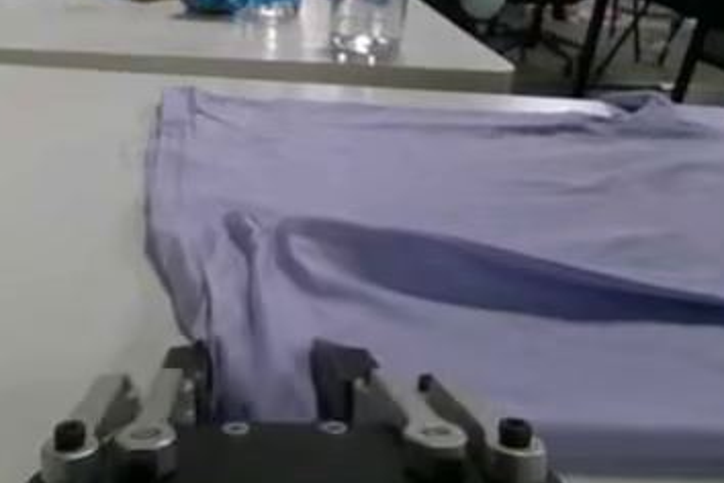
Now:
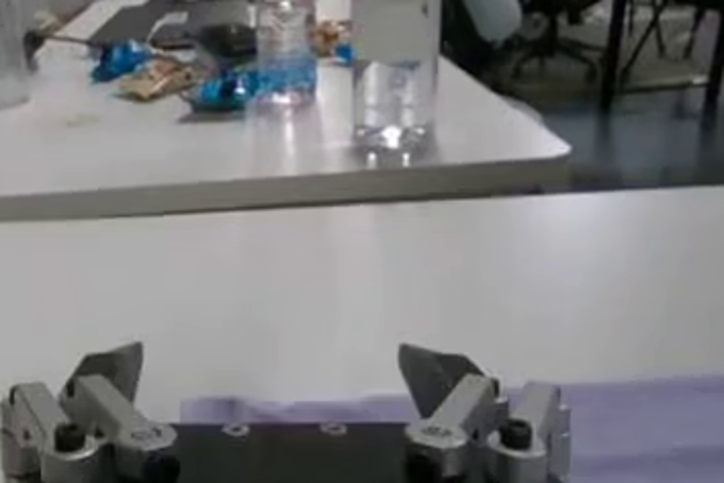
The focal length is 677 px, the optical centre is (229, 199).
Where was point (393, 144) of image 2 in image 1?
[362, 50]
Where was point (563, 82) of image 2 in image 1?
[541, 72]
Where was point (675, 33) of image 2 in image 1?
[652, 41]
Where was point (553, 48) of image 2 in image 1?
[535, 39]
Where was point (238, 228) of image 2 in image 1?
[219, 88]
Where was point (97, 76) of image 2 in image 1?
out of view
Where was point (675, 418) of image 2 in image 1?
[545, 222]
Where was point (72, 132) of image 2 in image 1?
[74, 14]
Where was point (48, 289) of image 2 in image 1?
[52, 109]
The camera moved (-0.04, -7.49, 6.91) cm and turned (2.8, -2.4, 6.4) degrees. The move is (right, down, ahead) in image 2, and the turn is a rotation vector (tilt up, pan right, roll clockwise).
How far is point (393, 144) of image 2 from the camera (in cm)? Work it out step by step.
In image 1: (362, 50)
Lens distortion: small
Without the rotation = (362, 50) rotated by (-2.8, 2.4, -6.4) degrees = (375, 68)
Shift in y = 68 − 144 = -76 px
Pixels from centre = 68 − 199 = -131 px
Depth = (focal length × move down − pixels from centre × move ahead) / shift = (677 × (-7.49) − (-131) × 6.91) / (-76) = (-5070.73 − (-905.21)) / (-76) = -4165.52 / (-76) = 54.8 cm
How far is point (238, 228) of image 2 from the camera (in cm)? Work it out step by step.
In image 1: (219, 88)
Lens distortion: small
Without the rotation = (219, 88) rotated by (-2.8, 2.4, -6.4) degrees = (237, 122)
Shift in y = 122 − 228 = -106 px
Pixels from centre = 122 − 199 = -77 px
Depth = (focal length × move down − pixels from centre × move ahead) / shift = (677 × (-7.49) − (-77) × 6.91) / (-106) = (-5070.73 − (-532.07)) / (-106) = -4538.66 / (-106) = 42.8 cm
